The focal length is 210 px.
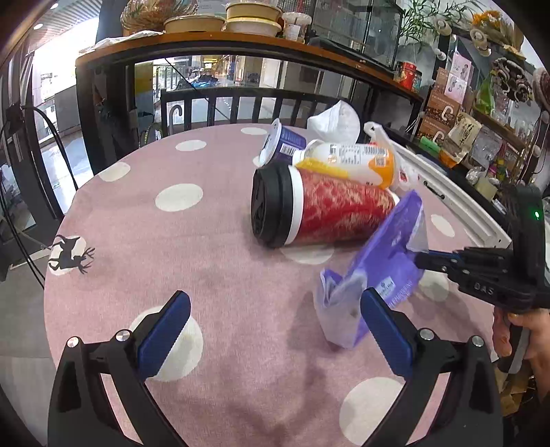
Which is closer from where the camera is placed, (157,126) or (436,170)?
(436,170)

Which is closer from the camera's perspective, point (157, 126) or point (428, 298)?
point (428, 298)

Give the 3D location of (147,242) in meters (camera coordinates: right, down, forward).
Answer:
(-0.146, 0.013, 0.209)

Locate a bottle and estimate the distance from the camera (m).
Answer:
(347, 159), 0.245 m

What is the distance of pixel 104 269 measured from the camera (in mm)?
171

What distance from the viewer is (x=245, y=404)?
11.5 centimetres

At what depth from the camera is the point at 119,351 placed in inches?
2.07

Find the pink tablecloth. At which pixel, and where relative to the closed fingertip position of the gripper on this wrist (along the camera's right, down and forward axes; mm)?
(192, 261), offset (-85, -4, 73)

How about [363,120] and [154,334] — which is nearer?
[154,334]

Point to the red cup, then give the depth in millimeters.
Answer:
(330, 213), 193 millimeters

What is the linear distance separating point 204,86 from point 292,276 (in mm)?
1184

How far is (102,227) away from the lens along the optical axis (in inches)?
8.32

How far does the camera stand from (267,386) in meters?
0.13

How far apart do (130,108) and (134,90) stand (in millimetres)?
98

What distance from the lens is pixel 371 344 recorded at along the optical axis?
160 mm

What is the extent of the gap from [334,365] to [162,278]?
0.580ft

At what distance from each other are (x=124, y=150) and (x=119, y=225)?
2.368 ft

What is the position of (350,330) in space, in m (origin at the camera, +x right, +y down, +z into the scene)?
(0.053, 0.070, 0.130)

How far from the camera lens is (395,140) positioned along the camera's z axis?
2.692ft

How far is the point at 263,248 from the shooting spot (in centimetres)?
23.1
